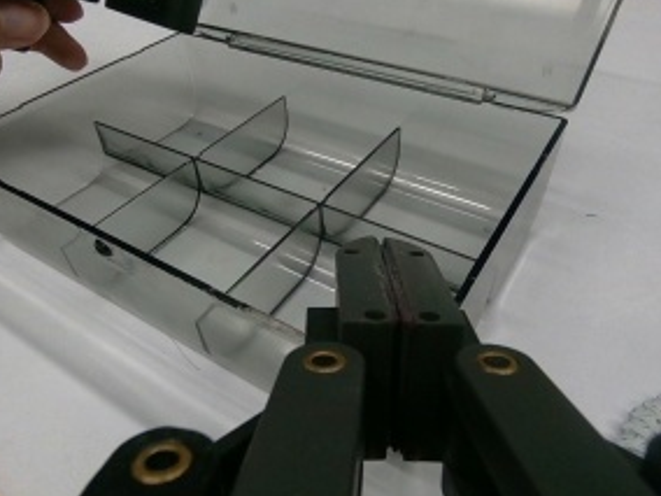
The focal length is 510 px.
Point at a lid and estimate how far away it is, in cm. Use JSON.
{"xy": [496, 43], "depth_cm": 18.0}
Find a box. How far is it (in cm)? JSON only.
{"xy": [317, 126], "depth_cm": 23.3}
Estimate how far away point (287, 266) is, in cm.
17.6
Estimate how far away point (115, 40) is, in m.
0.359
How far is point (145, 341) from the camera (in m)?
0.163
